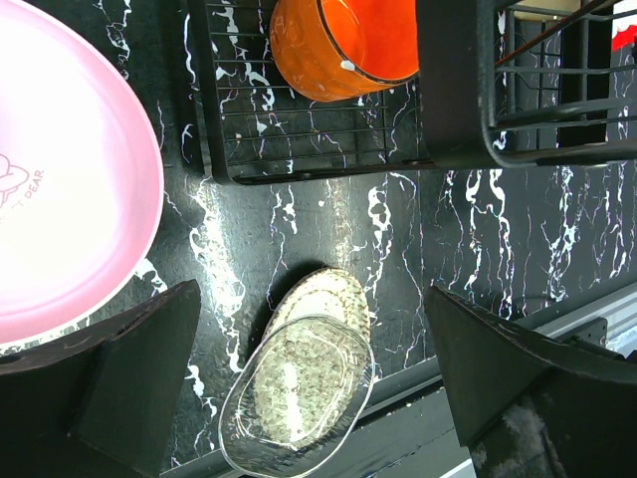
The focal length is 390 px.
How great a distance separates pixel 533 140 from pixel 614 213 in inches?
9.33

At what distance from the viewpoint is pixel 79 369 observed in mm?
72

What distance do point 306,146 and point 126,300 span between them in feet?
0.605

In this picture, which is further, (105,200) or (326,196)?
(326,196)

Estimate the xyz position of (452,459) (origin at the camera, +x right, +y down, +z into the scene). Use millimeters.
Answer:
(165, 270, 478)

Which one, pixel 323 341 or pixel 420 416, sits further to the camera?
pixel 420 416

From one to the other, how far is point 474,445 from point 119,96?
0.258 m

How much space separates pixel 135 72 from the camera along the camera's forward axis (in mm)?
262

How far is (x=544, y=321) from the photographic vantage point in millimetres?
546

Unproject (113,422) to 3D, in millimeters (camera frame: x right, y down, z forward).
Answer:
(-45, 40, 84)

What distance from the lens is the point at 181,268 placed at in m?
0.296

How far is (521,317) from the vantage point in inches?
20.05

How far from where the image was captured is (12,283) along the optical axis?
0.794 feet

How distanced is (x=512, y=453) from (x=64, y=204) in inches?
10.81

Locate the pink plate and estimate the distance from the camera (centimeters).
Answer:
(60,189), 24.7 centimeters

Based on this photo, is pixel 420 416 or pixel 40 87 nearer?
pixel 40 87

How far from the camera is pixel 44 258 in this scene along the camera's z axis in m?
0.248

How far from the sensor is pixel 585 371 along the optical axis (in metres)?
0.067
